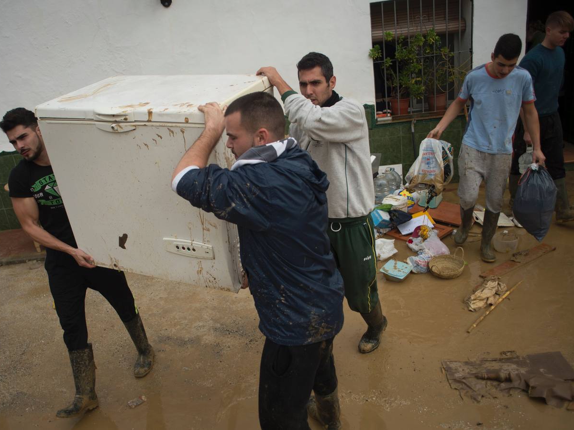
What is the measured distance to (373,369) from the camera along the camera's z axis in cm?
320

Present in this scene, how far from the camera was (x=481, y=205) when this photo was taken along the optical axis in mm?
5494

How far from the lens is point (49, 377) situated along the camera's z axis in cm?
352

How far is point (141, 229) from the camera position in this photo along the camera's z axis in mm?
2453

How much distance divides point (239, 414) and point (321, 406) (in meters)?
0.60

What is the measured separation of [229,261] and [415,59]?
14.6ft

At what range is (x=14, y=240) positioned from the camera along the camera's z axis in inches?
237

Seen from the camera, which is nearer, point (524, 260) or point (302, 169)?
point (302, 169)

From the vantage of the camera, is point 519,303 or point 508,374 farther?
point 519,303

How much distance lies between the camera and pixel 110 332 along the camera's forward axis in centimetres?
397

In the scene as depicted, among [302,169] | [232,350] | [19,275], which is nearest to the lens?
[302,169]

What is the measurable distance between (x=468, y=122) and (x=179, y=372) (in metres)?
3.21

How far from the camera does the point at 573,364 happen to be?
301 cm

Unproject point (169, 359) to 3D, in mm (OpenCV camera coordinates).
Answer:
(-870, 1071, 3564)

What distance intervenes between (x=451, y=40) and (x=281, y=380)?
5403 mm

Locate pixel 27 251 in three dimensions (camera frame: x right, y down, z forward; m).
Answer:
(-3.04, 0.42, 5.65)

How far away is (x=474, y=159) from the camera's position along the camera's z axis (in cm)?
423

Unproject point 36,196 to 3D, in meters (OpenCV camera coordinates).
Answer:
(-1.50, -0.11, 2.89)

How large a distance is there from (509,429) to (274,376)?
4.61ft

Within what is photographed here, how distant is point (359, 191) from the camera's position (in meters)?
2.83

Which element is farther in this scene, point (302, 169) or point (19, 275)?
point (19, 275)

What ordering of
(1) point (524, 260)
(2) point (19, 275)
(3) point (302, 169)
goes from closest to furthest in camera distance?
(3) point (302, 169) < (1) point (524, 260) < (2) point (19, 275)

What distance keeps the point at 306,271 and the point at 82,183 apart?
1.28 meters
